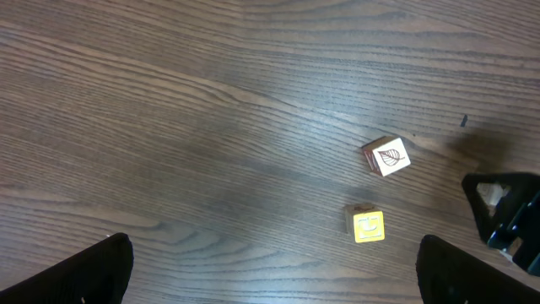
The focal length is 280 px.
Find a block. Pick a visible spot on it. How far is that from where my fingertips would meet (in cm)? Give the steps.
Where the fingertips would meet: pixel (268, 249), depth ≈ 9.5 cm
Block: pixel (385, 152), depth ≈ 26.7 cm
Ahead = object depth − fingertip depth = 26.7 − 9.5 = 17.2 cm
Right of the fingertips ≈ 11.2 cm
Down from the fingertips ≈ -3.4 cm
Distance = √(ahead² + right² + down²) = √(17.2² + 11.2² + (-3.4)²) = 20.8 cm
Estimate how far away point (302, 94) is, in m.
0.292
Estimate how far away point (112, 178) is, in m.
0.294
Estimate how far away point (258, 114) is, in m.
0.292
